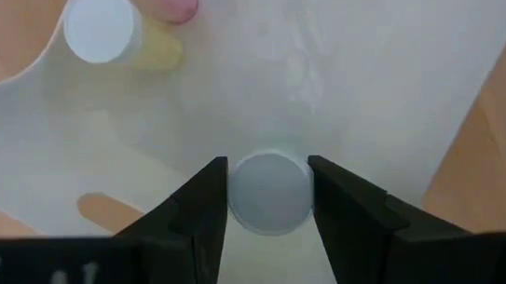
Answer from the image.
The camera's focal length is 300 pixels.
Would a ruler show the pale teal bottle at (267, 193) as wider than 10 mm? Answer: yes
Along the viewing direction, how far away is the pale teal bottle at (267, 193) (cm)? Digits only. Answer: 9.2
